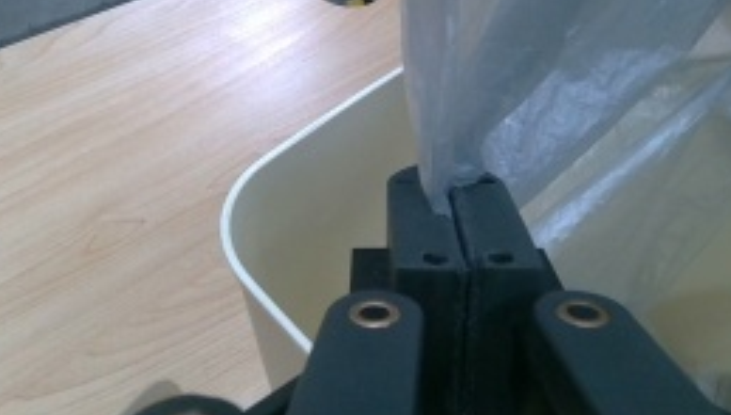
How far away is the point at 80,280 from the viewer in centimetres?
29.4

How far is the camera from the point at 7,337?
0.27m

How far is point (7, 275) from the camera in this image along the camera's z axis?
29.3 cm

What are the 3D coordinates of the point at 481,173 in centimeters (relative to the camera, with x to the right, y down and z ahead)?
(2.0, -0.6, 10.6)

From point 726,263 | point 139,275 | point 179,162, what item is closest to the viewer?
point 726,263

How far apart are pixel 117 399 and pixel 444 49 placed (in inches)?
8.63

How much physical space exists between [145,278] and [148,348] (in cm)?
3.7

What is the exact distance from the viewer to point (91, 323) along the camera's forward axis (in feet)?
0.92

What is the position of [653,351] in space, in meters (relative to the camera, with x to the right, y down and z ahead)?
(0.030, 0.015, 0.063)

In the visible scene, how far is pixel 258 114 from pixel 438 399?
31.3cm

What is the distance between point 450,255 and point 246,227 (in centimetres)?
8.0

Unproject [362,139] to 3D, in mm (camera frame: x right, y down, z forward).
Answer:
(-1, -20, 180)

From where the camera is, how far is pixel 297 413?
0.06m

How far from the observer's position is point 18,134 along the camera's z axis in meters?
0.35

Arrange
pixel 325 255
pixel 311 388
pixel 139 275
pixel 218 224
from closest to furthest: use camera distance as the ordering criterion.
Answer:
pixel 311 388 → pixel 325 255 → pixel 139 275 → pixel 218 224

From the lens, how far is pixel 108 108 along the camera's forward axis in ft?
1.21

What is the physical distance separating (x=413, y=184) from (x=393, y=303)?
38 millimetres

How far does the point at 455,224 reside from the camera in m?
0.09

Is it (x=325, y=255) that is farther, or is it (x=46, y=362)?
(x=46, y=362)

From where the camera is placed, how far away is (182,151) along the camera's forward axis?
13.80 inches

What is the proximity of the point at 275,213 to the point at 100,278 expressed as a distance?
170 mm

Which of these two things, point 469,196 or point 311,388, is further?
point 469,196

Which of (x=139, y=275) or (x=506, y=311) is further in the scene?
(x=139, y=275)
